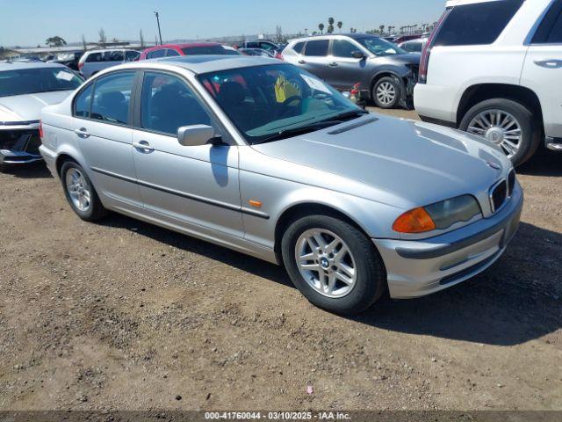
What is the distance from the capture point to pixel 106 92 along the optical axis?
4691 millimetres

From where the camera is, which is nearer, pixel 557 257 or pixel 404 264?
pixel 404 264

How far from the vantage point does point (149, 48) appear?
13.7 meters

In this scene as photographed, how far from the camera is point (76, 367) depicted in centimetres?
305

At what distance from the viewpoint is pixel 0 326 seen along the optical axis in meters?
3.54

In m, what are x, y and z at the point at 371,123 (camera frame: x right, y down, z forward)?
(0.75, -0.72, 4.05)

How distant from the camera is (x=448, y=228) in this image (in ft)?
9.66

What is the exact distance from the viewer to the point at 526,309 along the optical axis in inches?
128

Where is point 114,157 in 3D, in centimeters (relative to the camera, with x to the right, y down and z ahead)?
(-150, -48, 443)

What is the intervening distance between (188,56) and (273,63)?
84 cm

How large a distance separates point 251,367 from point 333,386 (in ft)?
1.68

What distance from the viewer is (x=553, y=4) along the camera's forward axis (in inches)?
210

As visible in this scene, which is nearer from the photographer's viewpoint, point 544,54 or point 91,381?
point 91,381

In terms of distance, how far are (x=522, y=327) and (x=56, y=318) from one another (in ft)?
10.5

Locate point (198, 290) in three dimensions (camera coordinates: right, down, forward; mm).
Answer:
(-635, 614, 3811)

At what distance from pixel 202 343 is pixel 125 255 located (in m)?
1.69

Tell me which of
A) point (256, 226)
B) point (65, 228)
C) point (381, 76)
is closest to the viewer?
point (256, 226)

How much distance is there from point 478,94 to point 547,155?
56.4 inches

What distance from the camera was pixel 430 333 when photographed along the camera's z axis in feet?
10.2

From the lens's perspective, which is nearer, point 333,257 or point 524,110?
point 333,257

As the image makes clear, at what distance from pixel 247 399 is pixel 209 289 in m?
1.25

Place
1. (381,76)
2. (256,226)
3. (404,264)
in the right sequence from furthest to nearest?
(381,76) > (256,226) > (404,264)

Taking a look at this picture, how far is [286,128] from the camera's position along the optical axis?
3748 mm
